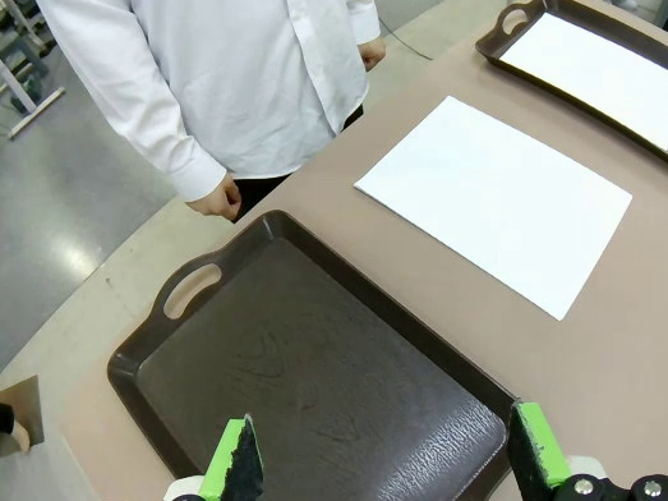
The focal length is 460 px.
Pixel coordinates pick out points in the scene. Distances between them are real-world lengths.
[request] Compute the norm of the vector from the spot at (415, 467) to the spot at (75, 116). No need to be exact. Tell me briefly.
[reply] 98 inches or so.
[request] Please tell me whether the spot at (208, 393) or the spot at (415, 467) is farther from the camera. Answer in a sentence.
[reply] The spot at (208, 393) is the farther one.
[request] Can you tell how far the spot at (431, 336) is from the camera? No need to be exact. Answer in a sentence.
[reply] The spot at (431, 336) sits about 18 inches away.
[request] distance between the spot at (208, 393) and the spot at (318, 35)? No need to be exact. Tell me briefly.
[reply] 20 inches
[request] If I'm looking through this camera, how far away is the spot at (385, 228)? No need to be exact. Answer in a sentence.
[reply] That's 21 inches.
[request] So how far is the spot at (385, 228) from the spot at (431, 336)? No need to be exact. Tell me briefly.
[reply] Around 6 inches.
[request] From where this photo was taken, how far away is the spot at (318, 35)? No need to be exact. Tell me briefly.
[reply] Around 24 inches.
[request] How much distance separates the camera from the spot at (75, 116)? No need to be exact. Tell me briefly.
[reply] 86 inches from the camera.
